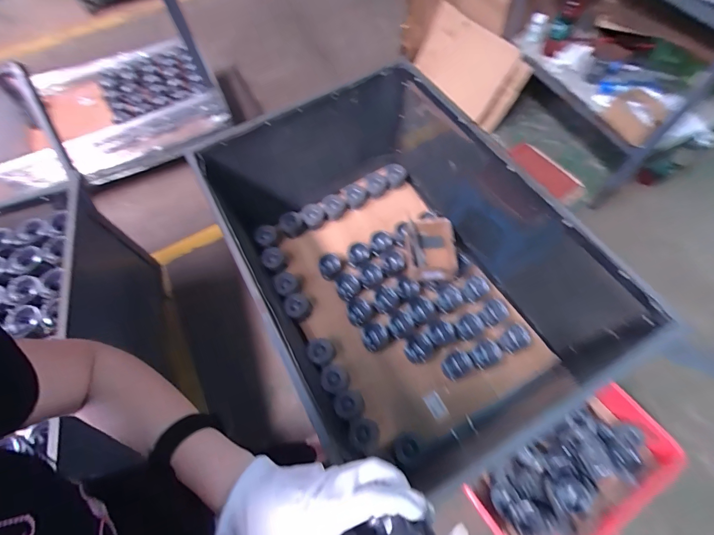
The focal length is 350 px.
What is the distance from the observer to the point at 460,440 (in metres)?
1.031

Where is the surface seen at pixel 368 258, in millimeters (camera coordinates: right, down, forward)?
(42, -35, 1315)

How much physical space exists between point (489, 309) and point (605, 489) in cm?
67.7

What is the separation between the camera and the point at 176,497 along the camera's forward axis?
48.0cm

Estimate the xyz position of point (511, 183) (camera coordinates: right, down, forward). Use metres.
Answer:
(0.516, -0.282, 1.165)

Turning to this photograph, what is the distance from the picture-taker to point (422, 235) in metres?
1.263

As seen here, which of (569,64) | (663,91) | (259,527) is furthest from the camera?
(569,64)

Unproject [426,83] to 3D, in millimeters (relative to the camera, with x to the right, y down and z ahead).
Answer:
(234, -620, 1178)

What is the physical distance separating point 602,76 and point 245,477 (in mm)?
1885

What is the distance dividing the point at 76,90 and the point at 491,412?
2.307 meters

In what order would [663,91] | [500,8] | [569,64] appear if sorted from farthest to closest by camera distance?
1. [500,8]
2. [569,64]
3. [663,91]

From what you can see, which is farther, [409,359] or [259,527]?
[409,359]

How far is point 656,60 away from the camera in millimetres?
1430

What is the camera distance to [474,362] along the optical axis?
45.25 inches

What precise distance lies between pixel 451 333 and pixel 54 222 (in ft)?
4.092

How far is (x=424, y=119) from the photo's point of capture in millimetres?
1353

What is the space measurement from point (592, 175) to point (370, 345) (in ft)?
4.201

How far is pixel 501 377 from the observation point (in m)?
1.128

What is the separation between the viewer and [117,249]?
3.863ft

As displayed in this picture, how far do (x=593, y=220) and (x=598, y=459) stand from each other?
1473mm

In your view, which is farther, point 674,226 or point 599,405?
point 674,226

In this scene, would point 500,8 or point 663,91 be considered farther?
point 500,8

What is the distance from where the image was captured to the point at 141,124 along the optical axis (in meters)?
1.538
